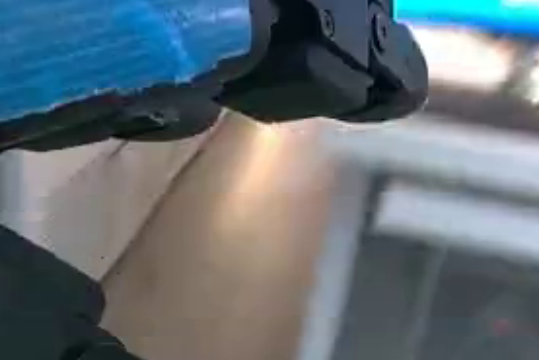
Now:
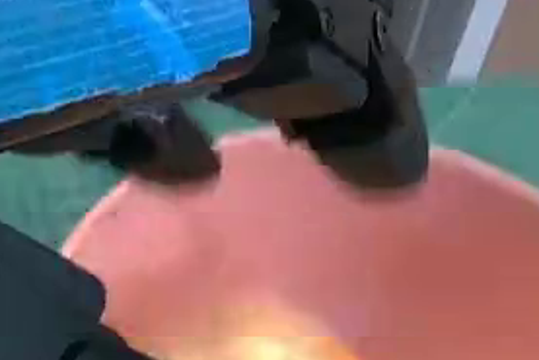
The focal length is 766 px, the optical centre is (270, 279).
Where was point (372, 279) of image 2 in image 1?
out of view
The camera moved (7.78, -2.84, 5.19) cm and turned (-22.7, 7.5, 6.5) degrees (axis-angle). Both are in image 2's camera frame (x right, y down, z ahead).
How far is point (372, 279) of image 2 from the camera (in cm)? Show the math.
In image 1: out of view, so can't triangulate
Depth ≈ 30.1 cm
